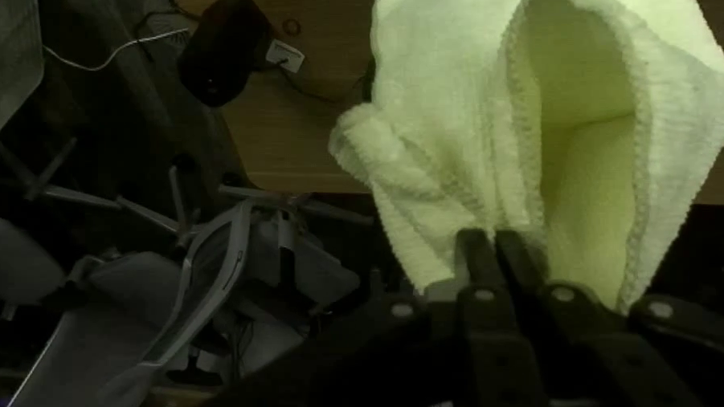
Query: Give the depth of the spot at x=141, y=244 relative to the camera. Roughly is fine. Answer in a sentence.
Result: The distance between the lens and the spot at x=141, y=244 is 2.9 m.
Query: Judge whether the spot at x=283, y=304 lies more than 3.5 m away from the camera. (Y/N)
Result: N.
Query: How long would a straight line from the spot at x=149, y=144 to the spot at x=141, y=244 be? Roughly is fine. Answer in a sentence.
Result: The direct distance between the spot at x=149, y=144 and the spot at x=141, y=244 works out to 0.7 m.
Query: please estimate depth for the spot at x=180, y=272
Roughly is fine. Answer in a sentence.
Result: In this image, the depth of the spot at x=180, y=272 is roughly 2.2 m.
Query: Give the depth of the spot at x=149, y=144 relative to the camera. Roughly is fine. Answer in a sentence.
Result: As far as I can tell, the spot at x=149, y=144 is 2.4 m from the camera.
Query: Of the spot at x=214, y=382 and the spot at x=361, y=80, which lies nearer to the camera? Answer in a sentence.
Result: The spot at x=214, y=382 and the spot at x=361, y=80 differ in depth, and the closer of them is the spot at x=361, y=80.
